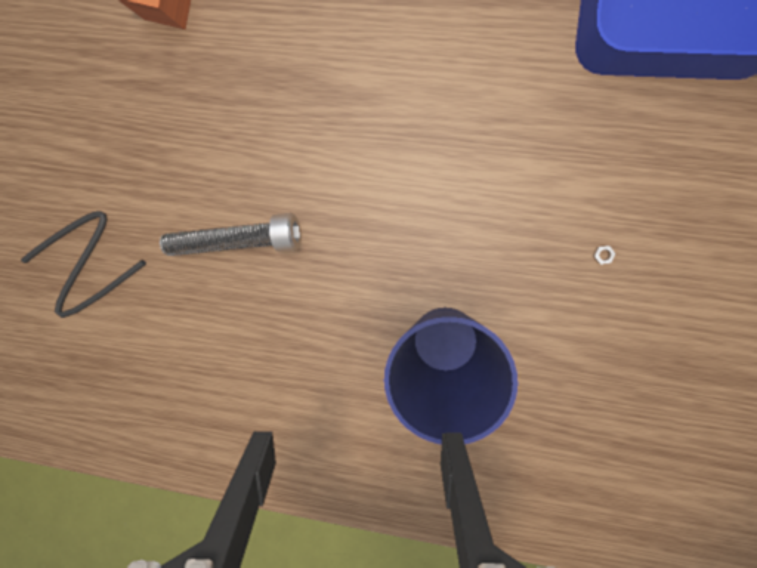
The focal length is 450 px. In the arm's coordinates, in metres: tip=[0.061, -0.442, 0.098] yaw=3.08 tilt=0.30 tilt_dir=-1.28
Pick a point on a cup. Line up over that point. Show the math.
Cup: pixel (450, 377)
Going straight down, the gripper lands at: (386, 366)
Gap right in the picture ≈ 0.041 m
Gap up in the picture ≈ -0.035 m
Picture right, in the arm's axes = (cos(yaw), sin(yaw)) = (cos(3.08), sin(3.08)) = (-0.998, 0.062)
Picture up, in the arm's axes = (-sin(yaw), cos(yaw)) = (-0.062, -0.998)
Move = gap right * picture right + gap up * picture up = 0.041 * (-0.998, 0.062) + (-0.035) * (-0.062, -0.998) = (-0.039, 0.037) m
Goal = tip + move = (0.061, -0.442) + (-0.039, 0.037) = (0.022, -0.405) m
Length of the move = sqrt((-0.039)^2 + 0.037^2) = 0.054 m
Already lined up (within 0.02 m)? 0.054 >= 0.02, so no
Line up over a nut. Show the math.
Nut: pixel (609, 255)
Going straight down, the gripper lands at: (386, 366)
Gap right in the picture ≈ 0.162 m
Gap up in the picture ≈ 0.064 m
Picture right, in the arm's axes = (cos(yaw), sin(yaw)) = (cos(3.08), sin(3.08)) = (-0.998, 0.062)
Picture up, in the arm's axes = (-sin(yaw), cos(yaw)) = (-0.062, -0.998)
Move = gap right * picture right + gap up * picture up = 0.162 * (-0.998, 0.062) + 0.064 * (-0.062, -0.998) = (-0.166, -0.054) m
Goal = tip + move = (0.061, -0.442) + (-0.166, -0.054) = (-0.105, -0.496) m
Length of the move = sqrt((-0.166)^2 + (-0.054)^2) = 0.175 m
Already lined up (within 0.02 m)? 0.175 >= 0.02, so no
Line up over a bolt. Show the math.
Bolt: pixel (237, 237)
Going straight down, the gripper lands at: (386, 366)
Gap right in the picture ≈ -0.131 m
Gap up in the picture ≈ 0.077 m
Picture right, in the arm's axes = (cos(yaw), sin(yaw)) = (cos(3.08), sin(3.08)) = (-0.998, 0.062)
Picture up, in the arm's axes = (-sin(yaw), cos(yaw)) = (-0.062, -0.998)
Move = gap right * picture right + gap up * picture up = -0.131 * (-0.998, 0.062) + 0.077 * (-0.062, -0.998) = (0.126, -0.085) m
Goal = tip + move = (0.061, -0.442) + (0.126, -0.085) = (0.187, -0.527) m
Length of the move = sqrt(0.126^2 + (-0.085)^2) = 0.152 m
Already lined up (within 0.02 m)? 0.152 >= 0.02, so no
